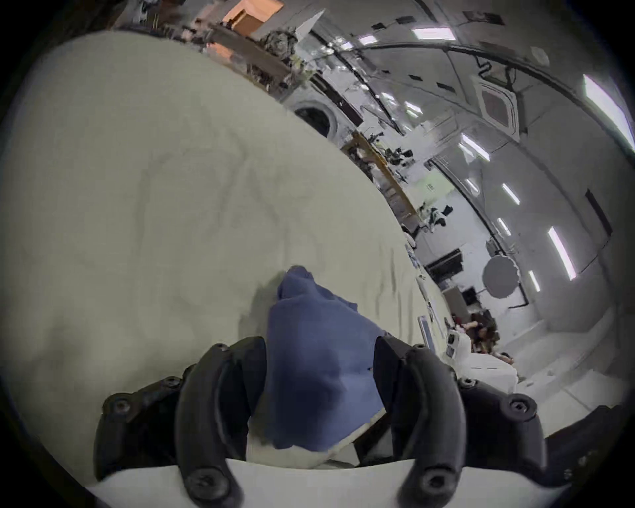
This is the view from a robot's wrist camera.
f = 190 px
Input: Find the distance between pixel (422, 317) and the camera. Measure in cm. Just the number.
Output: 56.1
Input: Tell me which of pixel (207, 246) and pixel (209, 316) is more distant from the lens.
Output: pixel (207, 246)
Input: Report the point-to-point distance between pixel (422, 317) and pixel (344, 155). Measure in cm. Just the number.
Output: 101.9
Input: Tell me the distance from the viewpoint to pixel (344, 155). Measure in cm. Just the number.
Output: 109.4
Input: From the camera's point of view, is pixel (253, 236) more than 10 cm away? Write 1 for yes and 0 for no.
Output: 1
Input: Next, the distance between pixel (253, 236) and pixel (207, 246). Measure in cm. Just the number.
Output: 6.0
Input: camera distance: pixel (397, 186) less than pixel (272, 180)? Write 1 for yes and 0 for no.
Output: 0
